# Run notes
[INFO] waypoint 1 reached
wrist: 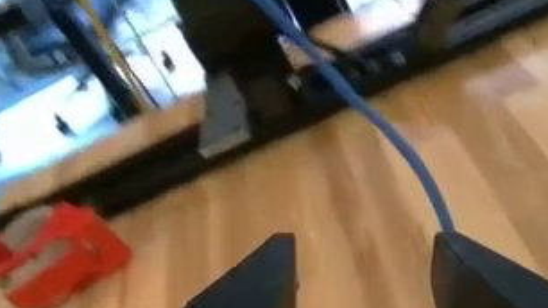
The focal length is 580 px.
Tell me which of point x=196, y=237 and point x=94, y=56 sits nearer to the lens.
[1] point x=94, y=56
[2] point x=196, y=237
[2] point x=196, y=237
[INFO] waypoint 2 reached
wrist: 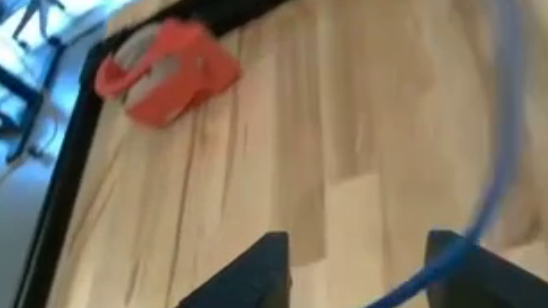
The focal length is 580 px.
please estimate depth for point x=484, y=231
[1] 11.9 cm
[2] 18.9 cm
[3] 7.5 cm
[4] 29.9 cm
[4] 29.9 cm
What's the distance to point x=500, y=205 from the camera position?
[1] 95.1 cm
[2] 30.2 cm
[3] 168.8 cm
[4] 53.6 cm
[2] 30.2 cm
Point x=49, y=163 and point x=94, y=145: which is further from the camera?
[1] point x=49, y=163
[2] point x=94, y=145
[1] point x=49, y=163
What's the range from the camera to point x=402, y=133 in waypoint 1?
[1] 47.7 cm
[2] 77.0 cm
[1] 47.7 cm
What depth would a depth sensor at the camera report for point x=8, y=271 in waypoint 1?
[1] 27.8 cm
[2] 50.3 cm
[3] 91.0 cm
[2] 50.3 cm
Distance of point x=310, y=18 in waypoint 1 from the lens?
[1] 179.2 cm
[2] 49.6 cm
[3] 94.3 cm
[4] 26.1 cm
[3] 94.3 cm
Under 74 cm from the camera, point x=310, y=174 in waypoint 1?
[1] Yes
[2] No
[1] Yes
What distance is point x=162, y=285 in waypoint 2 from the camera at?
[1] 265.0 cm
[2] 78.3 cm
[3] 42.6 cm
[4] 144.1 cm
[3] 42.6 cm
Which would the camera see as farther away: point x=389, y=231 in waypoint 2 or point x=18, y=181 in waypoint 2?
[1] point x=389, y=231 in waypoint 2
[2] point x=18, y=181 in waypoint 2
[2] point x=18, y=181 in waypoint 2
